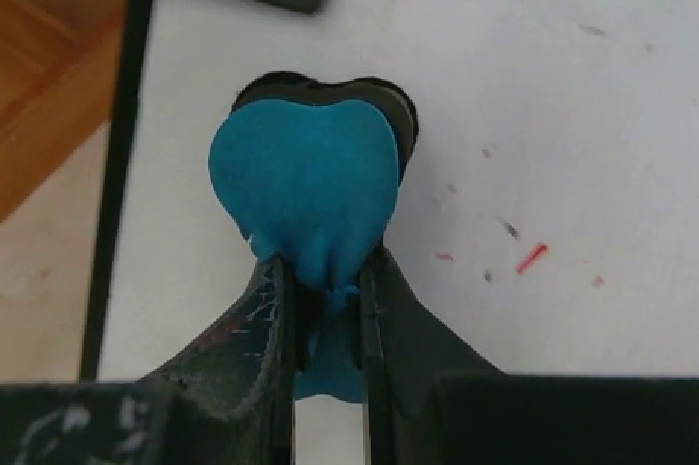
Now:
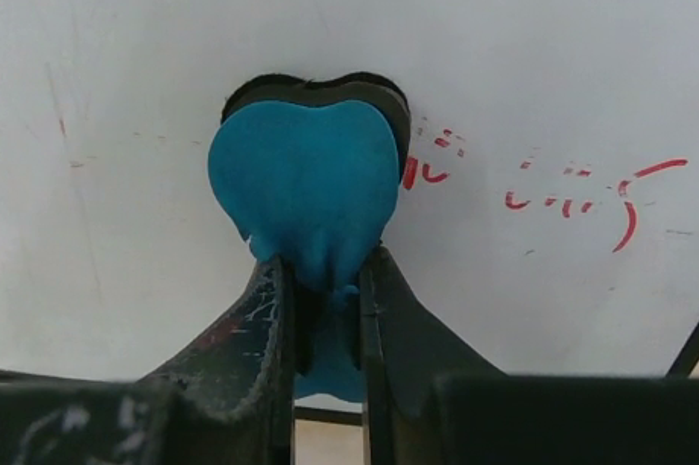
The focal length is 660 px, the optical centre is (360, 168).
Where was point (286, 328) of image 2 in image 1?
on the gripper
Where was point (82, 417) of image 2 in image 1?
on the gripper
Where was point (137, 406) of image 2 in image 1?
on the gripper
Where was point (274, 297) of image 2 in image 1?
on the gripper
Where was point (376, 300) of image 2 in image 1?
on the gripper
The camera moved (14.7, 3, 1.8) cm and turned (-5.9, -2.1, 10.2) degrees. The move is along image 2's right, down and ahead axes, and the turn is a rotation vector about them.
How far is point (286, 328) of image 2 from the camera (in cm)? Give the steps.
Same point in image 1: it moves with the camera, so can't triangulate
Depth by eye ~ 9.7 cm
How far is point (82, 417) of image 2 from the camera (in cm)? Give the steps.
Same point in image 1: it moves with the camera, so can't triangulate
Depth by eye ~ 3.3 cm
